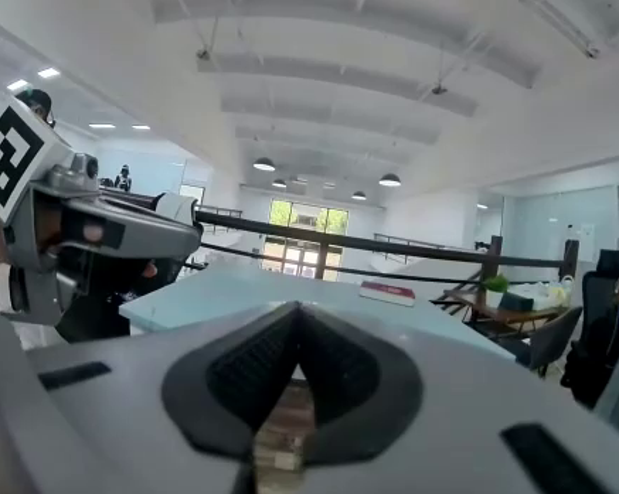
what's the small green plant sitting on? it's in a white pot on the wooden table over on the right.
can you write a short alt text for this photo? a gripper's view across a pale table in a big white room with an arched ceiling and hanging lamps.
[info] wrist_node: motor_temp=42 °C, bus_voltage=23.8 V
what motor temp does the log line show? 42 °c
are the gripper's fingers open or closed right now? the fingertips look closed, touching each other at the tip.
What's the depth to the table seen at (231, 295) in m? 0.83
